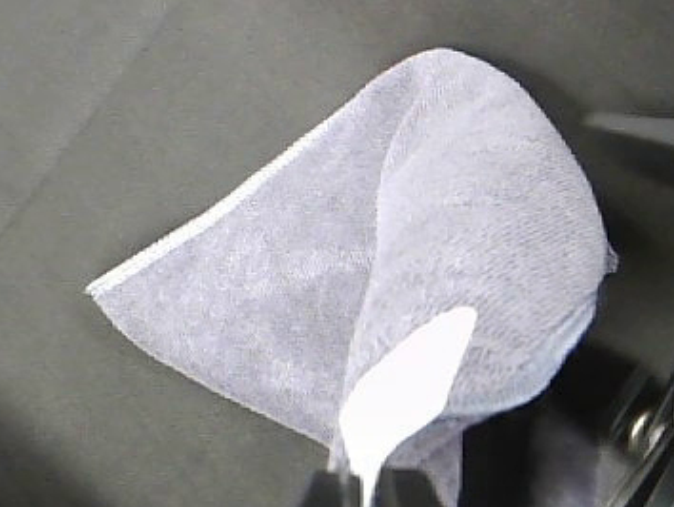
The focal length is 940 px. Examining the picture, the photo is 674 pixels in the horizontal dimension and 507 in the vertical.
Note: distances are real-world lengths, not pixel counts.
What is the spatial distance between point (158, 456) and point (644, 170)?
26.1 centimetres

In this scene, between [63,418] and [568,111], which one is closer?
[568,111]

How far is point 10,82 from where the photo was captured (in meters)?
0.516

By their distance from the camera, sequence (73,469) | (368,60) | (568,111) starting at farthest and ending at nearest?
(73,469) > (368,60) > (568,111)

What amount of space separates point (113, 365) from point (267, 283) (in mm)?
97

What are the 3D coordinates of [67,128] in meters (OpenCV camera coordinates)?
(-0.140, -0.065, 0.498)

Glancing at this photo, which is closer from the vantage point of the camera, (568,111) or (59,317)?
(568,111)

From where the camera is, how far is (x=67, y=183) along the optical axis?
1.623ft

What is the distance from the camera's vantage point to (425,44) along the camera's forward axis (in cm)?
41.6

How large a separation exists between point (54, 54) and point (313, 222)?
18.1cm

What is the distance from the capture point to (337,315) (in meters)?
0.421

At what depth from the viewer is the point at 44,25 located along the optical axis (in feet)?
1.672

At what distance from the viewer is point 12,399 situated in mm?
498

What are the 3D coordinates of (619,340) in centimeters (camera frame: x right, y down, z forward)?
(11.2, 3.4, 36.9)

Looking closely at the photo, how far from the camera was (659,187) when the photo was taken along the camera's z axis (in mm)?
367

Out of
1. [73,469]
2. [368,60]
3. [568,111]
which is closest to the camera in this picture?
[568,111]

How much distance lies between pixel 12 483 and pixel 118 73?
21.9cm

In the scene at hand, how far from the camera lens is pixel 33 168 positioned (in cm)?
50.5

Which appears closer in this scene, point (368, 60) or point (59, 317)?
point (368, 60)

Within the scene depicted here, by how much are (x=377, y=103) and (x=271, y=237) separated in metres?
0.079

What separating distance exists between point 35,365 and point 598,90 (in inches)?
12.27

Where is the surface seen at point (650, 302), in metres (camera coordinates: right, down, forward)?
(0.123, 0.019, 0.365)

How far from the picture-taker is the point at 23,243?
504mm
